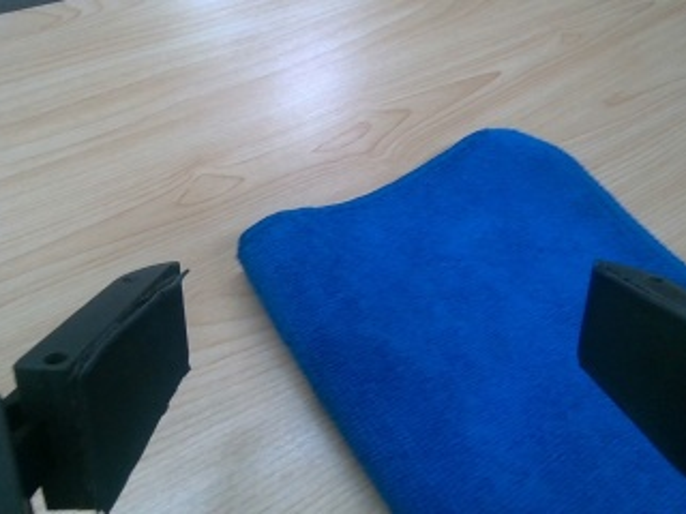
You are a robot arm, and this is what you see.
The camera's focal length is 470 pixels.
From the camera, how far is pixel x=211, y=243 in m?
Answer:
0.189 m
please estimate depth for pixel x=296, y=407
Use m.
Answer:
0.155 m
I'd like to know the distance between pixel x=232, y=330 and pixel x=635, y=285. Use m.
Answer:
0.127 m
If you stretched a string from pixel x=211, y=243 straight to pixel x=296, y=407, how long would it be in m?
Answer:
0.076 m
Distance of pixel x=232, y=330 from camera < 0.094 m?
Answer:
No
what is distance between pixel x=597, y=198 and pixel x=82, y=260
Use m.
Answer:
0.217 m
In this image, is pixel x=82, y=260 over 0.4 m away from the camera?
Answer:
No
